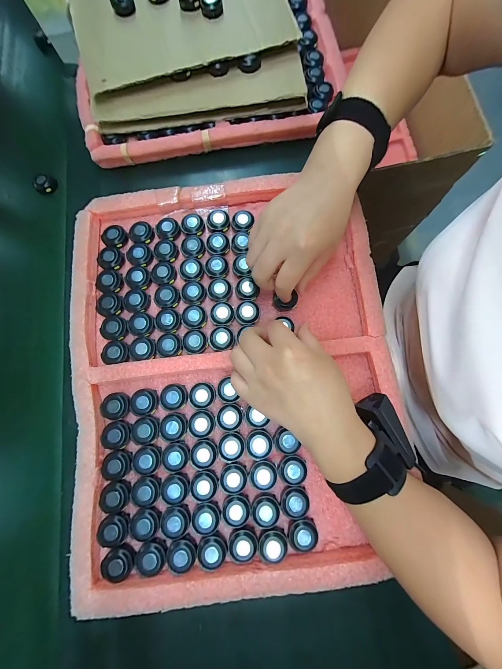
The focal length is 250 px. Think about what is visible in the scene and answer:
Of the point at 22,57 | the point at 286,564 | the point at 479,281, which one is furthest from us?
the point at 22,57

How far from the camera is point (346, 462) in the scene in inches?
7.88

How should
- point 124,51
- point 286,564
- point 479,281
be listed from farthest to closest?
point 124,51 → point 286,564 → point 479,281

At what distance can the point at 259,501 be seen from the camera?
0.26 metres

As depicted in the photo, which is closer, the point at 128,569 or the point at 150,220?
the point at 128,569

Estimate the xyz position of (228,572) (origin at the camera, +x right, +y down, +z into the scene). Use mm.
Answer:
(-22, 235, 242)

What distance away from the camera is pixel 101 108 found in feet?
1.10

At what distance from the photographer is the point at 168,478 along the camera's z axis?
25.9cm

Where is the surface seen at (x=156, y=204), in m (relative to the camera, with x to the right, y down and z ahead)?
(-0.123, -0.170, 0.320)

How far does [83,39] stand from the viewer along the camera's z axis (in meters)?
0.32

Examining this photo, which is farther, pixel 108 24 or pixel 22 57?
pixel 22 57

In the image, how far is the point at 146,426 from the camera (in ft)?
0.88

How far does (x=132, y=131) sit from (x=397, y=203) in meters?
0.56

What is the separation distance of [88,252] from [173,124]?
220 mm

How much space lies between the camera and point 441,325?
0.23 m

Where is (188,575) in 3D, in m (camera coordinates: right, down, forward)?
(-0.062, 0.240, 0.244)

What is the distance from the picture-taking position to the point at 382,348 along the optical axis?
0.28 meters

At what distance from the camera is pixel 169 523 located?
248mm

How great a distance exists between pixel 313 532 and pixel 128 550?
190mm

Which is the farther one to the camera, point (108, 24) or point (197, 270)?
point (108, 24)

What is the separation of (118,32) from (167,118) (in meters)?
0.14

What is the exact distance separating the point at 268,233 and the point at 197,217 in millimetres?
127

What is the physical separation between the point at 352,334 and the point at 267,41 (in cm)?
40.1
